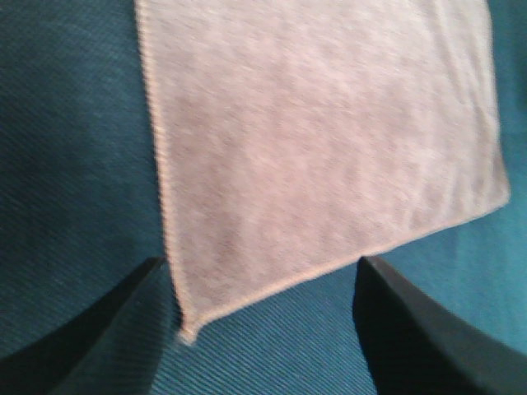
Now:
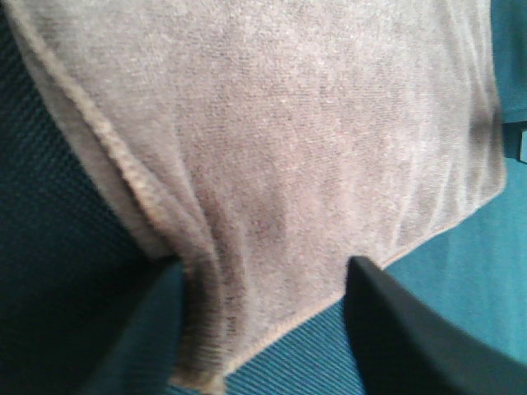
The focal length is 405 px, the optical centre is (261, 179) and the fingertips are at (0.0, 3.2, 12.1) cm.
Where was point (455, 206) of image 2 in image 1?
[463, 207]
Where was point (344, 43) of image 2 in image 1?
[362, 72]
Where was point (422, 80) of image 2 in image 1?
[426, 101]
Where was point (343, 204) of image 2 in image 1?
[362, 188]
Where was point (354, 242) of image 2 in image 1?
[371, 218]
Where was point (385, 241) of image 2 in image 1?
[399, 223]
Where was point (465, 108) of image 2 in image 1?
[468, 126]
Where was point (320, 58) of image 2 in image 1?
[344, 82]
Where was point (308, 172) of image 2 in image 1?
[335, 160]
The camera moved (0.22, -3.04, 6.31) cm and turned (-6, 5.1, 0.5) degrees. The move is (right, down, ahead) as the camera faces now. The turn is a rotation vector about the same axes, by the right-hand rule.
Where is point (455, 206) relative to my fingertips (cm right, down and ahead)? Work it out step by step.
Match in image 1: (463, 207)
Lens distortion: small
Without the rotation = (463, 207) rotated by (6, -5.1, -0.5) degrees = (420, 163)
Shift in y = 163 − 206 = -43 px
Pixels from centre = 163 − 179 = -16 px
Depth = (focal length × move down − pixels from centre × move ahead) / shift = (405 × (-3.04) − (-16) × 6.31) / (-43) = (-1231.2 − (-100.96)) / (-43) = -1130.24 / (-43) = 26.3 cm
Right of the camera ≈ 12.4 cm
Down from the camera ≈ 1.8 cm
From the fingertips = (right, down, depth) − fingertips = (12.4, 1.8, 26.3) − (0.0, 3.2, 12.1) = (12.4, -1.4, 14.2) cm
Between the fingers? no
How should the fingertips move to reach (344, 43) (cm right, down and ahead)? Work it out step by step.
Match in image 1: (362, 72)
Lens distortion: small
Without the rotation = (362, 72) rotated by (6, -5.1, -0.5) degrees = (326, 27)
Shift in x = 326 − 344 = -18 px
Pixels from centre = 326 − 261 = 65 px
Depth = (focal length × move right − pixels from centre × move ahead) / shift = (405 × 0.22 − 65 × 6.31) / (-18) = (89.1 − 410.15) / (-18) = -321.05 / (-18) = 17.8 cm
Right of the camera = (x − centre x) × depth / focal length = (344 − 261) × 17.8 / 405 = 3.6 cm
Down from the camera = (y − centre y) × depth / focal length = (43 − 179) × 17.8 / 405 = -6.0 cm
From the fingertips = (right, down, depth) − fingertips = (3.6, -6.0, 17.8) − (0.0, 3.2, 12.1) = (3.6, -9.2, 5.7) cm
Between the fingers? no
